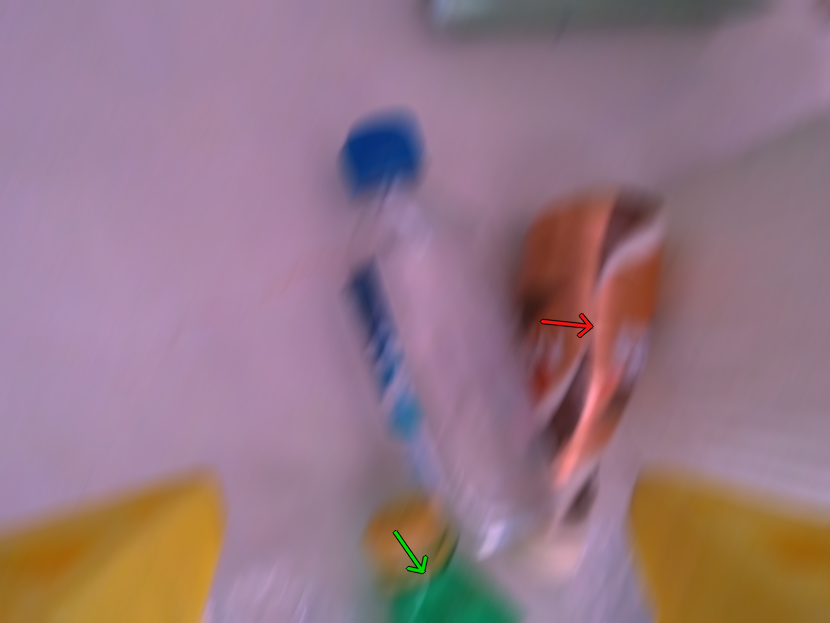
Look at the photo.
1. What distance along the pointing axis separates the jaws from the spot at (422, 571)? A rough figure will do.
5 centimetres
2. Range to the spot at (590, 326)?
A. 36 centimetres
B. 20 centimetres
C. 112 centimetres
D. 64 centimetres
B
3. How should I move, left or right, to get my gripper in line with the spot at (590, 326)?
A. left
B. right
B
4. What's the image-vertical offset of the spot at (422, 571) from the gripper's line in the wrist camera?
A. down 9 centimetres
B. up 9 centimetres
A
